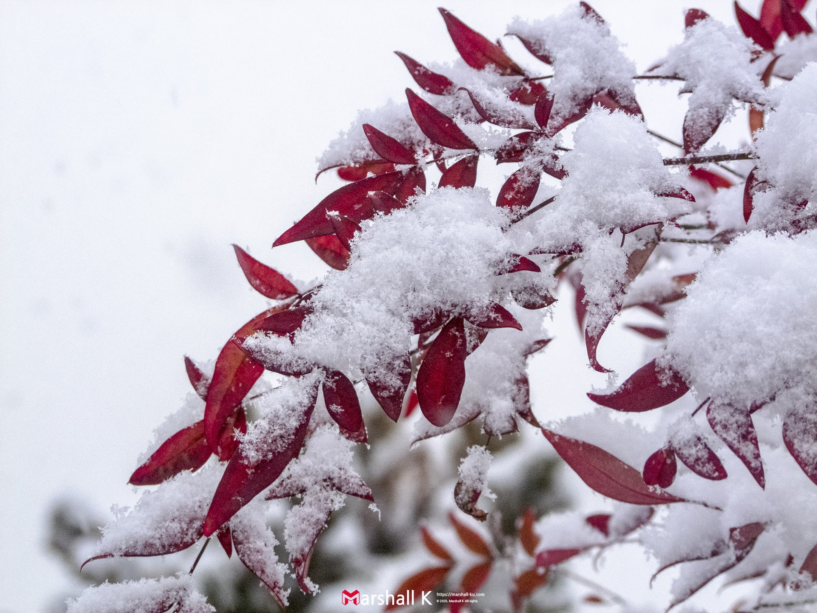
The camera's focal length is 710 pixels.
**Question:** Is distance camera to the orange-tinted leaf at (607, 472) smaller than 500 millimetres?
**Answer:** Yes

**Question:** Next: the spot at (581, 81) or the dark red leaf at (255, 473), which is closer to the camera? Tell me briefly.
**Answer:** Going with the dark red leaf at (255, 473).

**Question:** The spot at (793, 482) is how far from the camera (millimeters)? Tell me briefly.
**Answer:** I'd say 288 millimetres.

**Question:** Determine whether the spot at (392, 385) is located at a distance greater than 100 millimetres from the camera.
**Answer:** Yes

